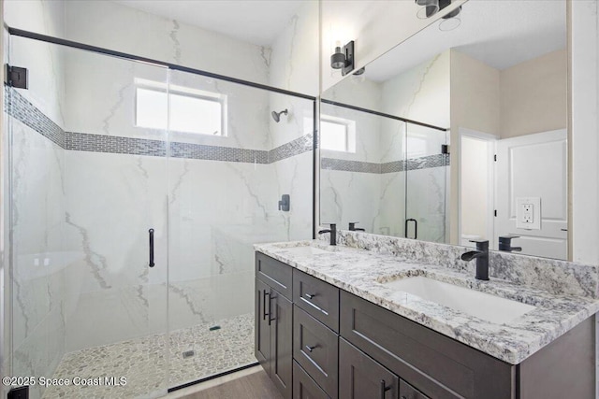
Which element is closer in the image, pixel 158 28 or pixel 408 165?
pixel 408 165

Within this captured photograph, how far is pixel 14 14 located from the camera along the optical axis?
1.52 meters

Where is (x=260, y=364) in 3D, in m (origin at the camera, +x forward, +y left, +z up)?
(2.03, 0.28, -1.21)

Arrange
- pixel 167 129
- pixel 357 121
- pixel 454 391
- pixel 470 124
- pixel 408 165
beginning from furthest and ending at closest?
1. pixel 167 129
2. pixel 357 121
3. pixel 408 165
4. pixel 470 124
5. pixel 454 391

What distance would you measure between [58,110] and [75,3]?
3.45ft

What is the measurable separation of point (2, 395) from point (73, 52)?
84.5 inches

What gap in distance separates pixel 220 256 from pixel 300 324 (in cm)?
133

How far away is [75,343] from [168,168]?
147 cm

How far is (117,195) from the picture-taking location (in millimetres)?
2186

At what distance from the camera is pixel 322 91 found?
7.52 feet

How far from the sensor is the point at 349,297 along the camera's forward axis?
1067 millimetres

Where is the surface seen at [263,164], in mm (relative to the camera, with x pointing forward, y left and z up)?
(2656, 346, 332)

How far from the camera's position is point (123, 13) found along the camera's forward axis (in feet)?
8.16

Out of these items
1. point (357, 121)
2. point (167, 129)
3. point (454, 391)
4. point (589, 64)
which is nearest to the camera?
point (454, 391)

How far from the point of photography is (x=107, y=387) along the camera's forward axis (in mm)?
1786

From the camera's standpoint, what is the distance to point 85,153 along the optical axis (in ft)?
6.95

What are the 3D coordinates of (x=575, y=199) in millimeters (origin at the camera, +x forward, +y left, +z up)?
(934, -930, 0)

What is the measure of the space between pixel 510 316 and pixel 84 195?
8.56 feet

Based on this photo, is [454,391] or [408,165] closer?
[454,391]

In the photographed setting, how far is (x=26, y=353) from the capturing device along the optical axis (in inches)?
62.1

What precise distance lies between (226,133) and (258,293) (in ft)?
4.85

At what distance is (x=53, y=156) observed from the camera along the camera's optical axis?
1898mm

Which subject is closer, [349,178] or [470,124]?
[470,124]
